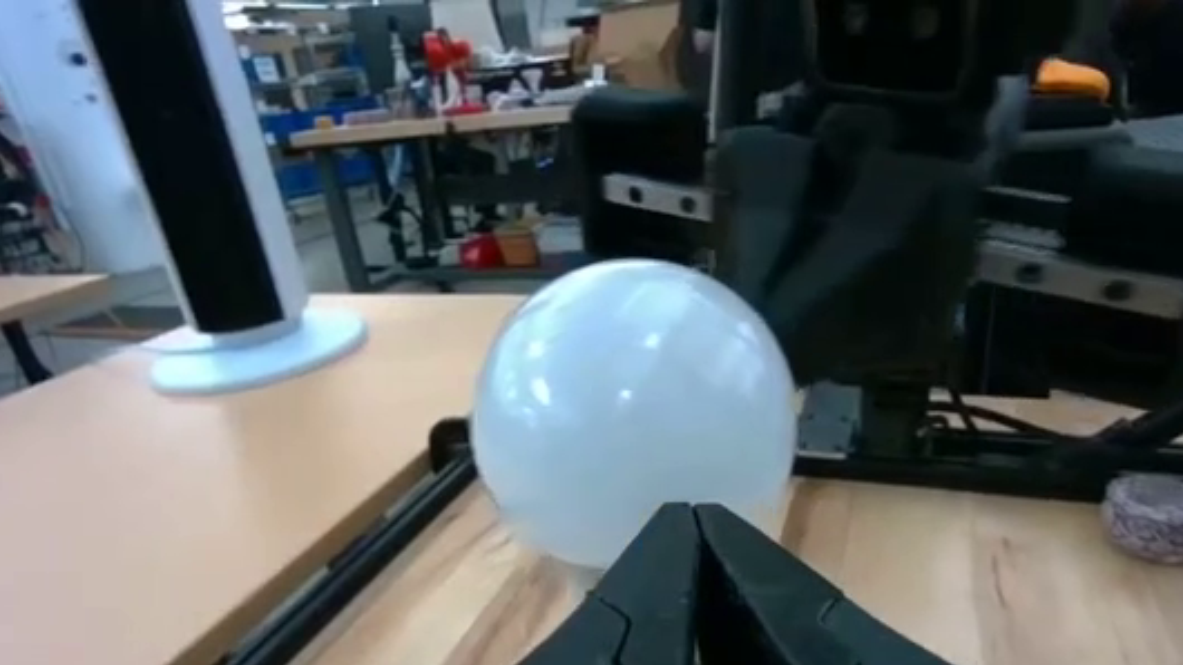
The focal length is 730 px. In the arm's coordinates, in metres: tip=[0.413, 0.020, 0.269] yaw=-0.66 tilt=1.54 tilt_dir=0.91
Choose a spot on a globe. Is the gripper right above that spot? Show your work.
Globe: at (632, 416)
Going straight down, the gripper lands: below the picture
Offset right in the picture: about -0.008 m
Offset up in the picture: about 0.014 m
Picture right, in the arm's axes = (cos(yaw), sin(yaw)) = (cos(-0.66), sin(-0.66)) = (0.790, -0.613)
Picture up, in the arm's axes = (-sin(yaw), cos(yaw)) = (0.613, 0.790)
Move = offset right * picture right + offset up * picture up = -0.008 * (0.790, -0.613) + 0.014 * (0.613, 0.790) = (0.002, 0.016) m
Goal = tip + move = (0.413, 0.020) + (0.002, 0.016) = (0.415, 0.036) m
Length of the move = sqrt(0.002^2 + 0.016^2) = 0.016 m
Lined up (within 0.02 m)? 0.016 < 0.02, so yes
